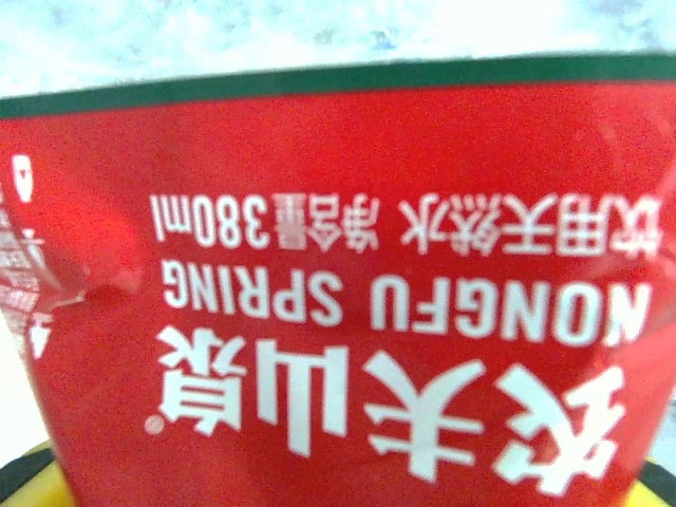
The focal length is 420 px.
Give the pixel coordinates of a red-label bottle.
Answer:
[350, 317]

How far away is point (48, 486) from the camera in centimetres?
5.5
